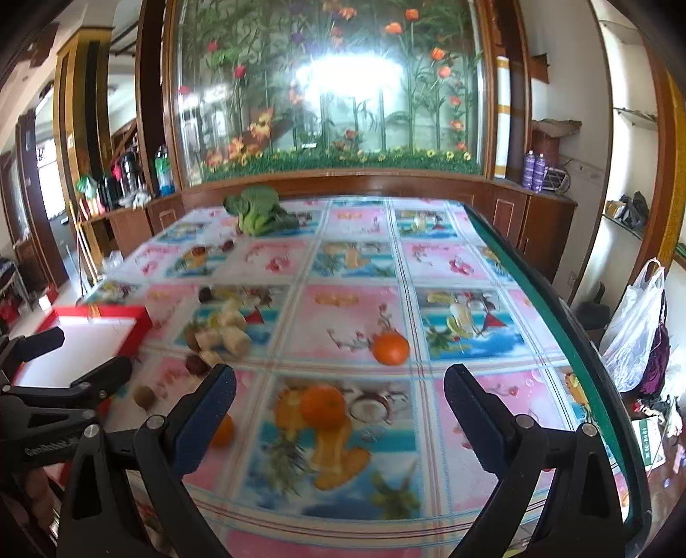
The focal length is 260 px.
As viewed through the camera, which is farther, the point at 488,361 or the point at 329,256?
the point at 329,256

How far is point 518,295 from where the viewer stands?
31.7 cm

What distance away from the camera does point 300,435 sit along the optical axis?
0.599 feet

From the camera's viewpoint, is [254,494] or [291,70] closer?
[254,494]

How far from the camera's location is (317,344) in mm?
268

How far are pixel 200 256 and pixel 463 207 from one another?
61.4cm

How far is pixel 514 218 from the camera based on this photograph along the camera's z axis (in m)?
1.185

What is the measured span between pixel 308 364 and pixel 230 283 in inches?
7.87

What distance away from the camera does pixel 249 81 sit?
1037 millimetres

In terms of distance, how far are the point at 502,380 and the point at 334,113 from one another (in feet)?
4.583

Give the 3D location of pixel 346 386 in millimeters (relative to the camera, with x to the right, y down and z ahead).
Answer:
(5, 85, 223)

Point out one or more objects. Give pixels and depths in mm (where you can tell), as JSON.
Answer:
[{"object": "leafy green vegetable", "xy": [257, 210], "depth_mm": 494}, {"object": "plastic bag", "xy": [635, 335]}]

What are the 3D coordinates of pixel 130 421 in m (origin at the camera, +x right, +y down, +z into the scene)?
(-0.203, 0.127, 0.172)

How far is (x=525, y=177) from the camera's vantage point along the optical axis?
43.34 inches

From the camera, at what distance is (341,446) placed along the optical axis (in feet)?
0.571

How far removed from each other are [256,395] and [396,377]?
12.7 centimetres

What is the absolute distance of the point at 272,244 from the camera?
479 millimetres

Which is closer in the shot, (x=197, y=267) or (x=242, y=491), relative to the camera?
(x=242, y=491)
